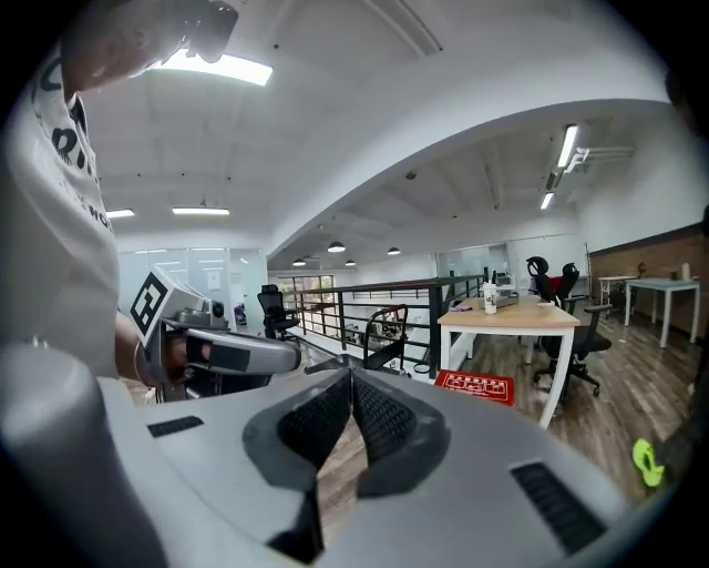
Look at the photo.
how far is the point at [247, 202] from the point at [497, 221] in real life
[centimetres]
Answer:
796 cm
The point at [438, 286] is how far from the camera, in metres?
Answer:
1.36 m
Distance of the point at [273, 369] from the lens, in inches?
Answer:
5 in
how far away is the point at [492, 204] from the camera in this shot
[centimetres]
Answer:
435 cm
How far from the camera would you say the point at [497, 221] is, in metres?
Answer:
4.58 m
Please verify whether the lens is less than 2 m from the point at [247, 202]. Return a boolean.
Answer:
false
